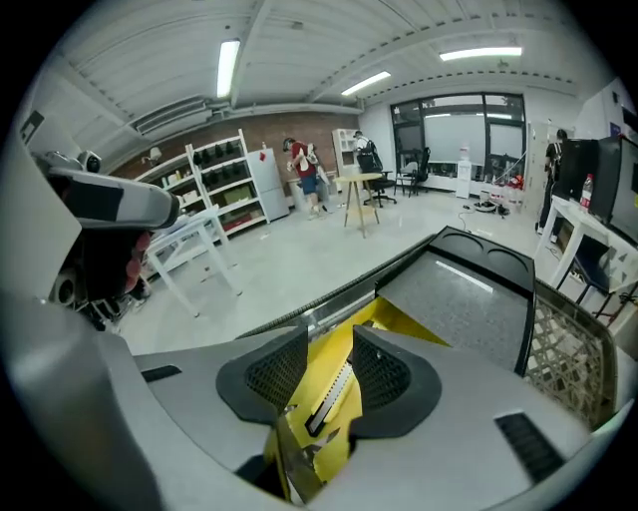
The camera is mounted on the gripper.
Need the closer of the box at x=395, y=319 and the spot at x=354, y=281 to the camera.
Answer:
the box at x=395, y=319
How far is the spot at x=354, y=281 away from the box at x=395, y=319?
Answer:
about 0.11 meters
I need the actual distance from the spot at x=437, y=205 to the spot at x=258, y=324, not the on-screen one.
Answer:
about 3.34 meters
Which of the spot at x=437, y=205 and the spot at x=388, y=309 is at the greater distance from the camera?
Answer:
the spot at x=437, y=205
Report the point-to-point distance between the spot at x=298, y=192 and the spot at x=388, y=309.
Answer:
about 3.75 meters
